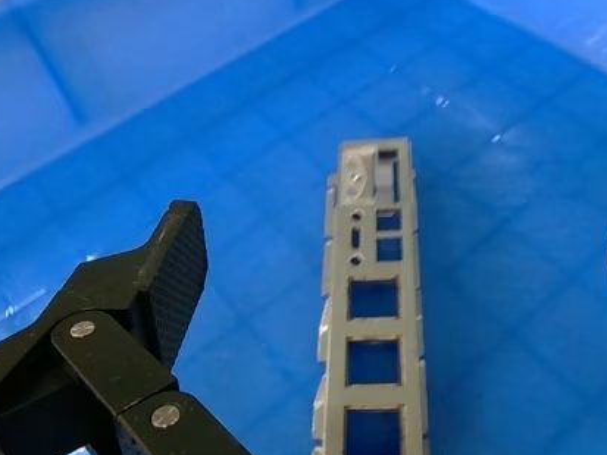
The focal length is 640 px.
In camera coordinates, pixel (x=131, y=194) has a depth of 30 centimetres.
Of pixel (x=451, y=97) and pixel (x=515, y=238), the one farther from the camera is pixel (x=451, y=97).
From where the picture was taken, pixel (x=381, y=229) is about 23 centimetres away.
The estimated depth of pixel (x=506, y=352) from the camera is 22 centimetres.
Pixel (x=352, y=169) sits 25 centimetres from the camera.
